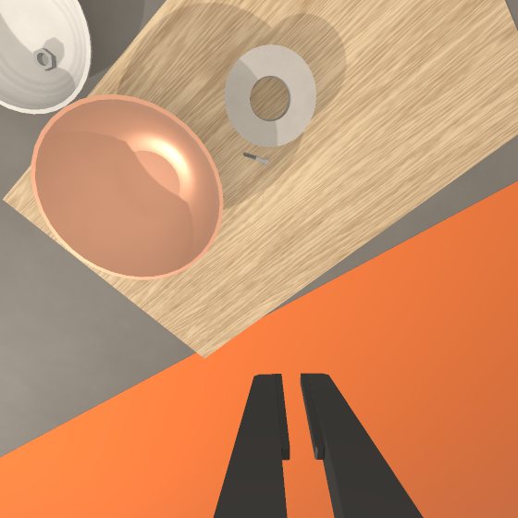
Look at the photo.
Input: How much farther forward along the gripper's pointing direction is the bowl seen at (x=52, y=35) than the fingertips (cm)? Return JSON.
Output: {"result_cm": 18.7}
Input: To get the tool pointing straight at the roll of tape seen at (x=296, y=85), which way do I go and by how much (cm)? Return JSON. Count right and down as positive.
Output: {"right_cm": 1.8, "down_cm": -12.9}
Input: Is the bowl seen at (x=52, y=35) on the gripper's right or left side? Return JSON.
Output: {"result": "left"}
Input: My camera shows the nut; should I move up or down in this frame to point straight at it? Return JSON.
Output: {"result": "up"}
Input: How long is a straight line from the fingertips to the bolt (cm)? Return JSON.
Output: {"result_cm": 21.9}
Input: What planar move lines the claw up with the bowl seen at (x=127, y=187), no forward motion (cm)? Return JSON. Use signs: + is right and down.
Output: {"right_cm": -13.0, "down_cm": -5.1}
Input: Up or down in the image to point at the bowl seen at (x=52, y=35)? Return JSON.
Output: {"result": "up"}
